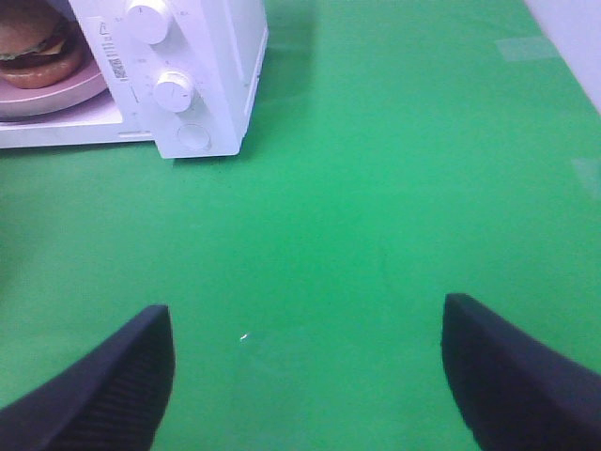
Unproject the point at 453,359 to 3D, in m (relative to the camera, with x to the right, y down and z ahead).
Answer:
(0.037, 0.037, 0.115)

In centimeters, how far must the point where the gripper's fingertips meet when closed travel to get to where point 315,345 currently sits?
28.1

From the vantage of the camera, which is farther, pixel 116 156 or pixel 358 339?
pixel 116 156

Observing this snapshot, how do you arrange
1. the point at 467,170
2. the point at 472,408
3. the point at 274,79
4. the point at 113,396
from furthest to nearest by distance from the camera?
the point at 274,79 > the point at 467,170 > the point at 472,408 > the point at 113,396

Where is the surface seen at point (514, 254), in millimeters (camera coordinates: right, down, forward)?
(194, 41, 430)

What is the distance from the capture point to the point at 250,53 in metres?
0.599

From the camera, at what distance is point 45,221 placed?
1.716ft

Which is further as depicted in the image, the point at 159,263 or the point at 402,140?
the point at 402,140

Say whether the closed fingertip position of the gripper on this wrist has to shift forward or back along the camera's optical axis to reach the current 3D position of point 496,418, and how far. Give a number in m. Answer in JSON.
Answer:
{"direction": "back", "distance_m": 0.026}

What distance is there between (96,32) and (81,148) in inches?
8.12

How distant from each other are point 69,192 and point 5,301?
0.475 ft

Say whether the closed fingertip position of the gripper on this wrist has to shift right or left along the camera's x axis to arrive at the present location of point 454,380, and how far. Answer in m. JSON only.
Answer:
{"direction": "right", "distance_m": 0.037}

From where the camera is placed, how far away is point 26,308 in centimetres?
44.7

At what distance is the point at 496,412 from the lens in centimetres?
9.4

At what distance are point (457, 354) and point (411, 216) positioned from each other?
1.212 ft

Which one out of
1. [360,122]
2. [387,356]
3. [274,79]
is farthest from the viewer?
[274,79]

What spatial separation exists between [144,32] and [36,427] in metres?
0.411

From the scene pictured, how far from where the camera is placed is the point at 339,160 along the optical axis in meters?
0.540

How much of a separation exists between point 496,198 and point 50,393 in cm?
46.7

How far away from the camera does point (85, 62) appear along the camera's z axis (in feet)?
2.079

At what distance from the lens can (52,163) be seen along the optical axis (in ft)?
1.931

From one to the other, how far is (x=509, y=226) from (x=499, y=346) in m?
0.393

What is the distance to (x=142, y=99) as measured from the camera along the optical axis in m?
0.489

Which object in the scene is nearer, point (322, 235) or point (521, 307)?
point (521, 307)

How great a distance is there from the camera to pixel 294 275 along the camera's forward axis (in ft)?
1.437

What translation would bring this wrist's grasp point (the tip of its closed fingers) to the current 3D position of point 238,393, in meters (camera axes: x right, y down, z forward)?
(-0.049, 0.113, 0.249)

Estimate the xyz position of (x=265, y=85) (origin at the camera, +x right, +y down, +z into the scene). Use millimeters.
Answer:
(-50, -173, 659)
